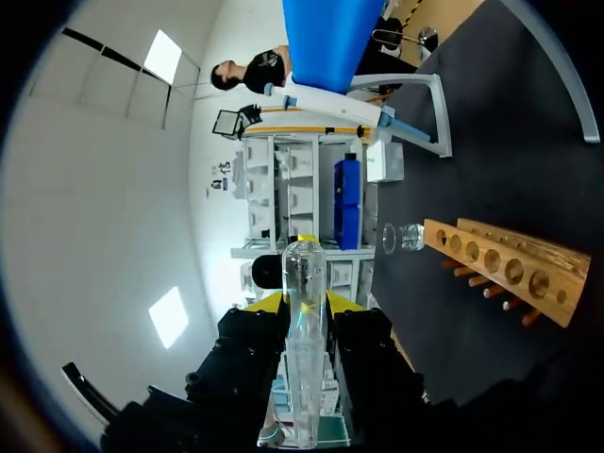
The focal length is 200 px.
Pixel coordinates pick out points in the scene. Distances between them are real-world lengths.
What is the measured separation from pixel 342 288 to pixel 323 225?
2.605ft

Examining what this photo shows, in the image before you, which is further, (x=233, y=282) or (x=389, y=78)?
(x=233, y=282)

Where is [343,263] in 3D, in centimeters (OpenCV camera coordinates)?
(39.7, 44.2, 203.4)

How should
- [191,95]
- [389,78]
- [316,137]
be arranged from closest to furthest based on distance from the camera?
[389,78] → [316,137] → [191,95]

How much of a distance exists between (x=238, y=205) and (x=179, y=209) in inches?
30.96

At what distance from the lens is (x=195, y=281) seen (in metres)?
2.461

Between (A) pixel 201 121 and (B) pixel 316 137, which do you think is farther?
(A) pixel 201 121

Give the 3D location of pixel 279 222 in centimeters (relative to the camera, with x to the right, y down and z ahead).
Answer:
(-30.1, 0.8, 227.3)

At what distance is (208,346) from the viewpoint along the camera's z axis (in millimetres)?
2475

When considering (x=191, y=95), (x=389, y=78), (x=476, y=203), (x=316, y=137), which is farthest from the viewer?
(x=191, y=95)

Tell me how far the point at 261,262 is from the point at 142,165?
1.987 meters

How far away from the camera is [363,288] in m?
2.213

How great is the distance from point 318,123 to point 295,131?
0.705 metres

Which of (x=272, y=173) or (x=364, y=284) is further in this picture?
(x=364, y=284)

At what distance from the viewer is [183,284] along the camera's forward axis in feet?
7.096

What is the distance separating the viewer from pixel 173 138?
1.870 meters

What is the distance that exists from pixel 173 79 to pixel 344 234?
2713 mm

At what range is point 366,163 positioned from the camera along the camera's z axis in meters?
2.132

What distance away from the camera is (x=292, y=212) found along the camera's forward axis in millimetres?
1855

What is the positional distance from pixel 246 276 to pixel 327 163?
5.262 feet

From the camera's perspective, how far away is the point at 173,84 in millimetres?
1575

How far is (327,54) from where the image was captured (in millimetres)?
135

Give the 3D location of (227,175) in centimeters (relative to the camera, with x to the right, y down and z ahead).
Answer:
(-97.8, -58.2, 231.4)
